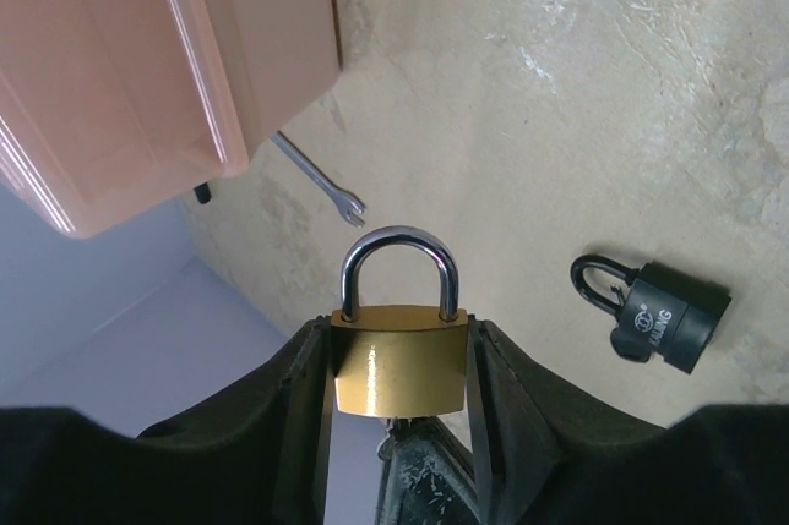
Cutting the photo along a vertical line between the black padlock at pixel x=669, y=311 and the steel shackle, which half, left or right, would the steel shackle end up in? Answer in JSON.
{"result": "left"}
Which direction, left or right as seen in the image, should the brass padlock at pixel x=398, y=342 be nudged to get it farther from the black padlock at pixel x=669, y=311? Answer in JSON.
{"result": "left"}
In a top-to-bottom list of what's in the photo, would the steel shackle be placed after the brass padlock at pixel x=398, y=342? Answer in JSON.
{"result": "no"}
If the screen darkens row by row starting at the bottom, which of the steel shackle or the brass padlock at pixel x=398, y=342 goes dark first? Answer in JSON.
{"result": "the brass padlock"}
